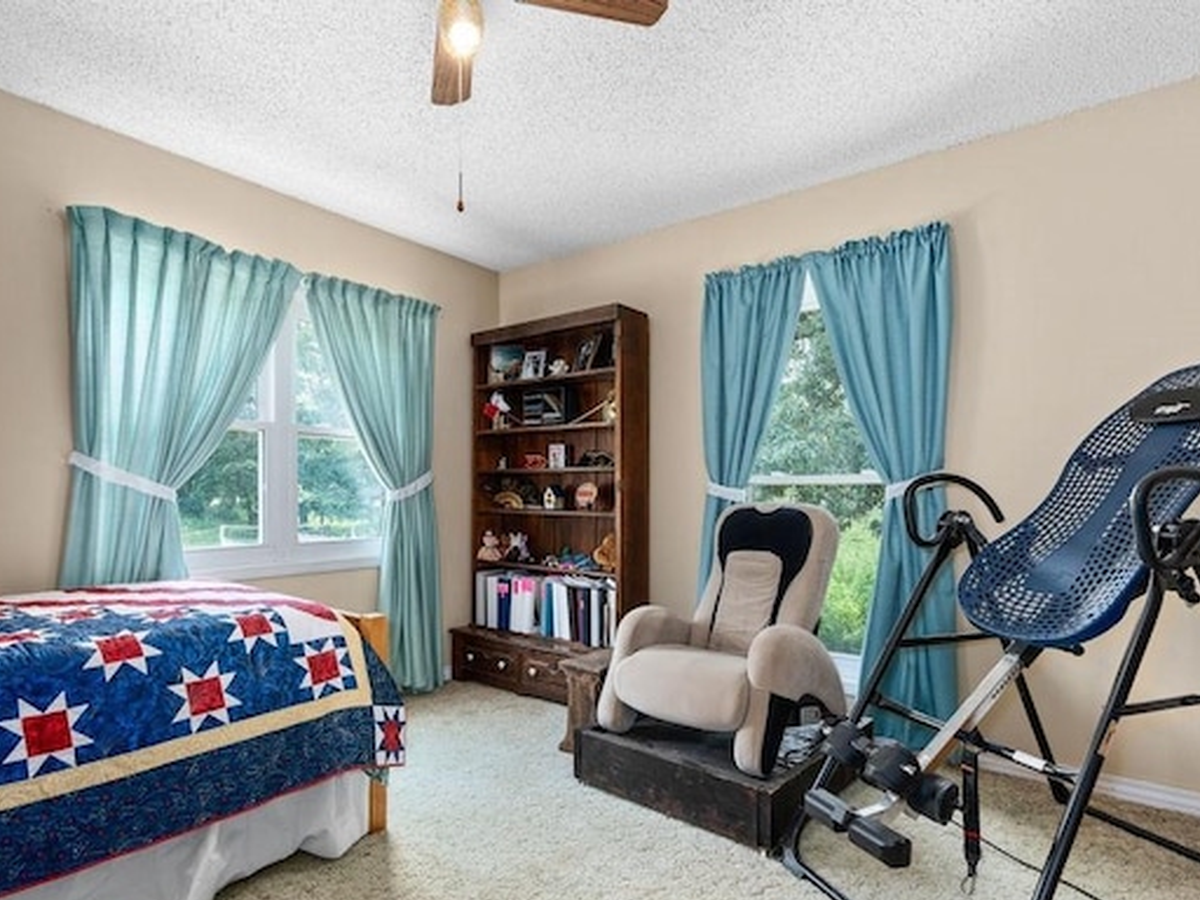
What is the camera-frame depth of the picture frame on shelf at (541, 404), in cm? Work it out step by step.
Opposite edges: (521, 407), (565, 407)
Actual span across the line of sight ≈ 26.0 cm
Span in the image = 565 - 521 = 44 px
Focal length ≈ 690 px
Depth = focal length × actual span / span in the image = 690 × 26.0 / 44 = 407.7 cm
